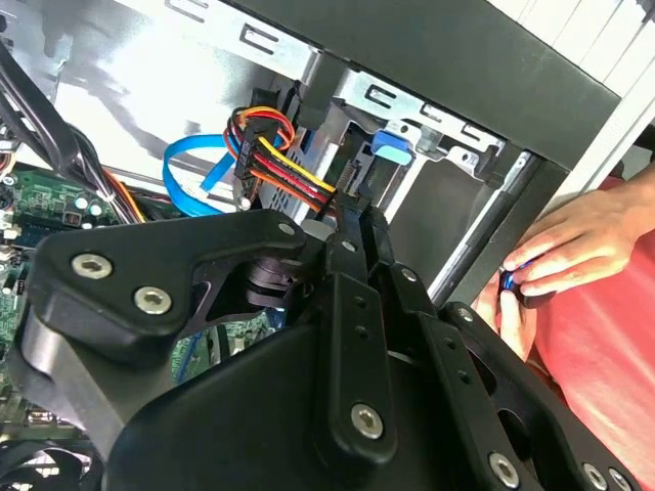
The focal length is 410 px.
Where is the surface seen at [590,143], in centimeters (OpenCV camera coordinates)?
(11.9, -4.5, 18.1)

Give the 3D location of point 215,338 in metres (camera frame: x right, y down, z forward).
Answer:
(-0.094, 0.081, 0.346)

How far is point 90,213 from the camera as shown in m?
0.293

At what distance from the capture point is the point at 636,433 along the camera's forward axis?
0.511 meters

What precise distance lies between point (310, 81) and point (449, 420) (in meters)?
0.112

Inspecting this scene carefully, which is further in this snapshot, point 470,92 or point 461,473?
point 470,92

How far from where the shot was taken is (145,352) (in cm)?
6.9

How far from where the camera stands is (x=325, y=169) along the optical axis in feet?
0.594

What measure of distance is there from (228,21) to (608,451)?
14.8 cm

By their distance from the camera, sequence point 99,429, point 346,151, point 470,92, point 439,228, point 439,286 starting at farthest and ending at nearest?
point 439,228
point 439,286
point 346,151
point 470,92
point 99,429

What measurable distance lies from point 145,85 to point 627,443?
680mm

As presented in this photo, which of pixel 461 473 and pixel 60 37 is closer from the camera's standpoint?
pixel 461 473

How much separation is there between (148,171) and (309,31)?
0.732ft

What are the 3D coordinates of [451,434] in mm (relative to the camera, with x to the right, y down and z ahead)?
(23, 35, 73)

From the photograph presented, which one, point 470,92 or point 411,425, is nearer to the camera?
point 411,425

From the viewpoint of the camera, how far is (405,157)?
0.171 m

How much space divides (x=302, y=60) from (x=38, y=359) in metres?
0.111

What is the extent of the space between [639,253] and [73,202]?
0.669 meters

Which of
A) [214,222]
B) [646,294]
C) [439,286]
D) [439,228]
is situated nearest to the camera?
[214,222]

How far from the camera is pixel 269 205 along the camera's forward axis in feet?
0.774

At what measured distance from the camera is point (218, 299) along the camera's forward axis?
4.27 inches

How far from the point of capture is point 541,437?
0.090 m

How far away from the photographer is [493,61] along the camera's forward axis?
0.482ft
